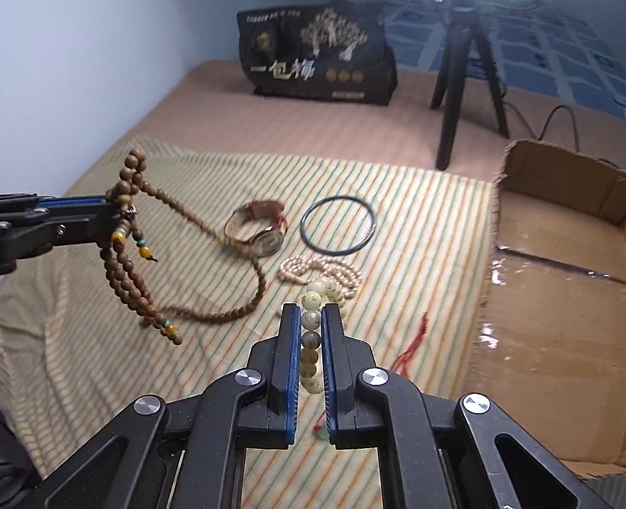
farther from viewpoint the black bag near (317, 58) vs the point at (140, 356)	The black bag near (317, 58).
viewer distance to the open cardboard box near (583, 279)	212 mm.
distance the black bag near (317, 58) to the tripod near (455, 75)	208 mm.
